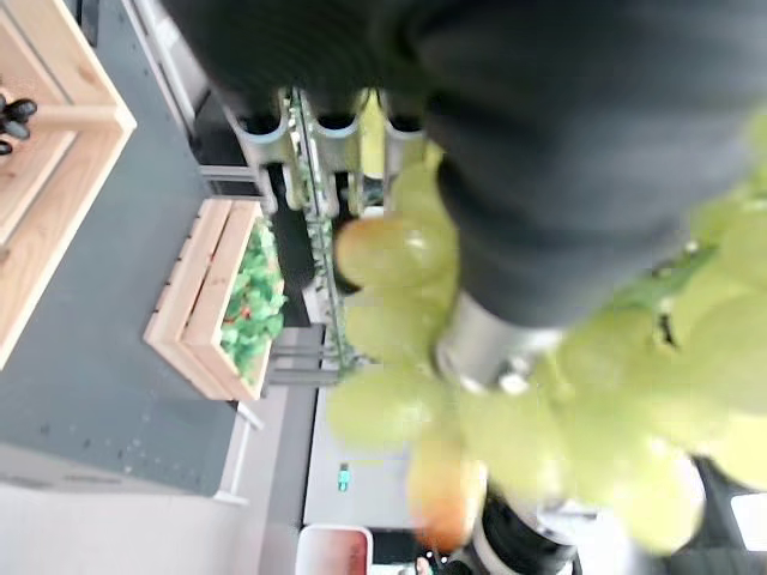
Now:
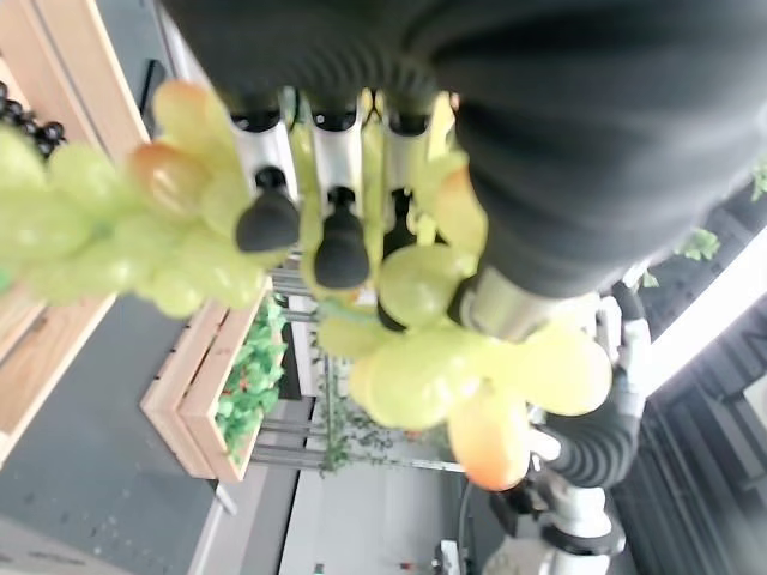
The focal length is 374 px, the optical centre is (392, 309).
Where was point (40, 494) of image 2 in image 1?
[56, 424]
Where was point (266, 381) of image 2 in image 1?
[268, 308]
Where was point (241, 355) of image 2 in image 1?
[238, 283]
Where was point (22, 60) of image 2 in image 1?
out of view
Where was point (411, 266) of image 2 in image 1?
moved
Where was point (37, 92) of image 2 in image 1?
out of view
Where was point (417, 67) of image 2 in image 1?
on the gripper
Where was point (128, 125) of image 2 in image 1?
[56, 23]
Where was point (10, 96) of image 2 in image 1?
out of view
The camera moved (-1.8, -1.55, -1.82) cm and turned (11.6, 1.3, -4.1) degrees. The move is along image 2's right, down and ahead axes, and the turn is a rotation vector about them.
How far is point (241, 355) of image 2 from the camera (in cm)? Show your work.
Match in image 1: (238, 283)
Lens distortion: small
Without the rotation = (238, 283) rotated by (-11.6, -1.3, 4.1) degrees = (227, 348)
Disparity in x = 227 - 241 = -14 px
Pixels from centre = 227 - 392 = -165 px
Depth = (focal length * move right - pixels from centre * move ahead) / disparity = (374 * (-1.8) - (-165) * (-1.82)) / (-14) = (-673.2 - 300.3) / (-14) = -973.5 / (-14) = 69.5 cm
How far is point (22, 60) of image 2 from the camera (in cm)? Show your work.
Match in image 1: out of view, so can't triangulate
Estimated depth ~ 31.3 cm
